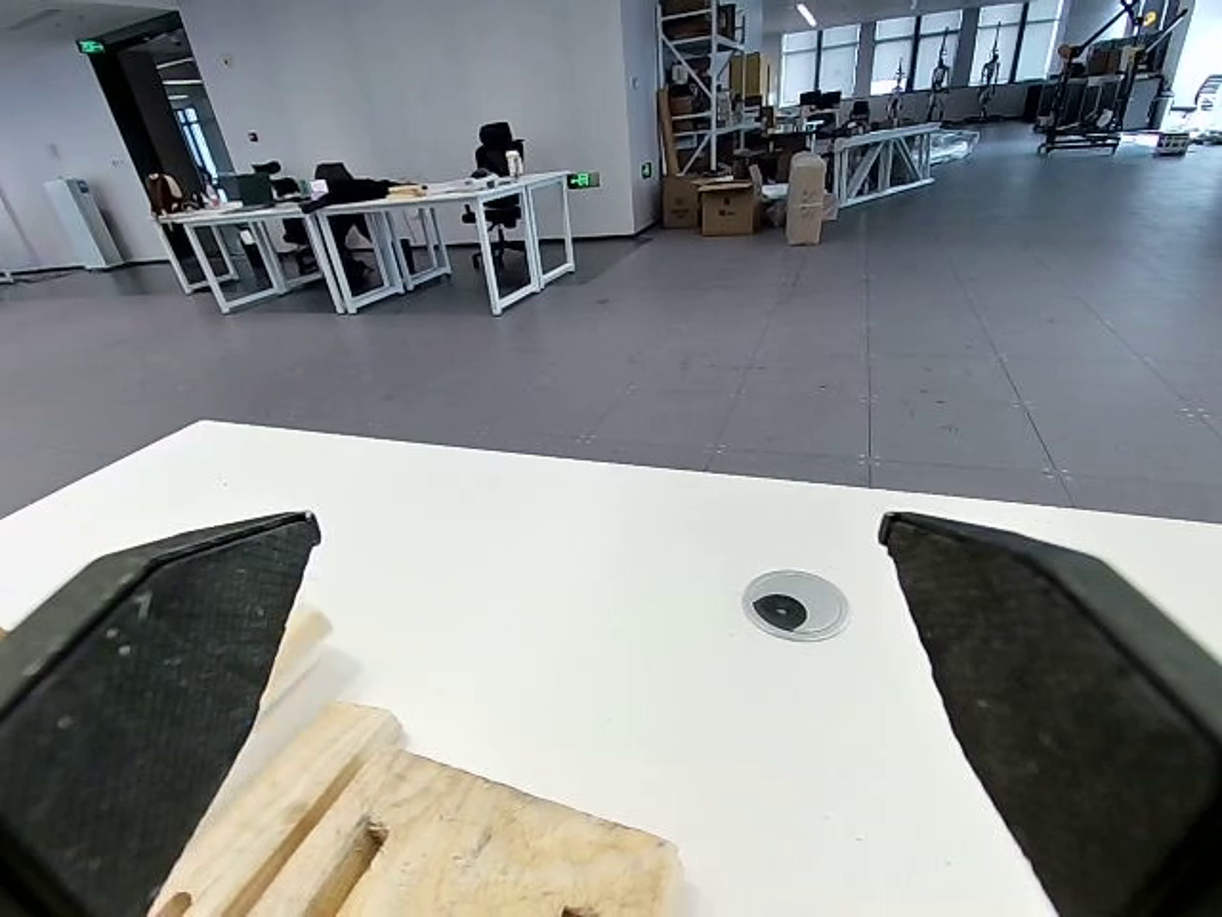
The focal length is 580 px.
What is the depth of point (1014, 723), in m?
0.07
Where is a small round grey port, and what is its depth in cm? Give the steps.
Location: (787, 602)
Opposite edges: (743, 606), (846, 606)
Size in the image = 846 - 743 = 103 px
True size ~ 5.6 cm
Distance = focal length * true size / size in the image = 580 * 5.6 / 103 = 31.5 cm
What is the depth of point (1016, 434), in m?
1.79
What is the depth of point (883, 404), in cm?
206.0
